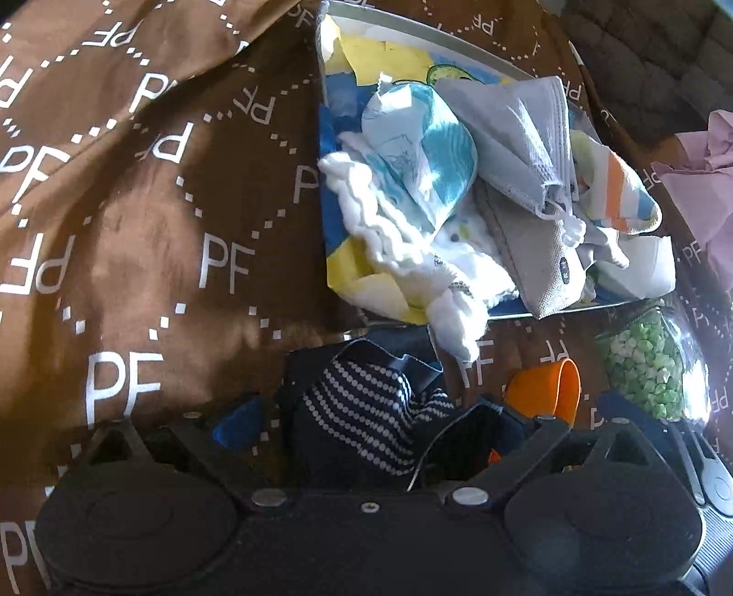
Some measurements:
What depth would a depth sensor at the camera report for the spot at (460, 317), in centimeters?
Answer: roughly 13.1 centimetres
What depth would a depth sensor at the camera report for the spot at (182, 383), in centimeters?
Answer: roughly 11.2 centimetres
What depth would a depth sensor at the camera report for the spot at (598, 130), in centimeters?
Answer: roughly 36.0 centimetres
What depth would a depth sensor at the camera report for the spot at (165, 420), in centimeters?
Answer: roughly 10.1 centimetres
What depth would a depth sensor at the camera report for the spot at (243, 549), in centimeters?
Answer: roughly 4.5 centimetres
